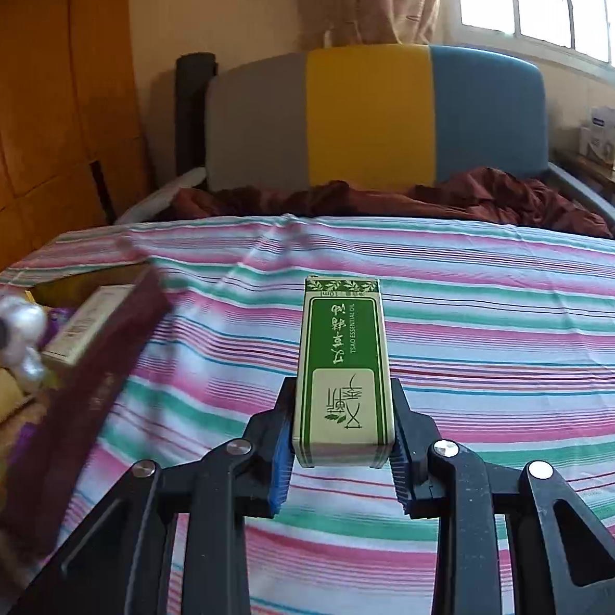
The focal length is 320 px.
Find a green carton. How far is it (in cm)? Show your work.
Location: (342, 371)
Edge pixels: (298, 370), (389, 374)
Span in pixels = sqrt((389 - 298)^2 + (374 - 370)^2) = 91 px
True span ≈ 3.0 cm
Distance from the camera = focal length * true span / span in pixels = 320 * 3.0 / 91 = 10.5 cm
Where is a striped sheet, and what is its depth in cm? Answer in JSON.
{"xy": [550, 329], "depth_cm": 24.6}
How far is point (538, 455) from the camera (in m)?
0.154
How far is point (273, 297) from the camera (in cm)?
30.0
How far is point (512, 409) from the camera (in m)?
0.185
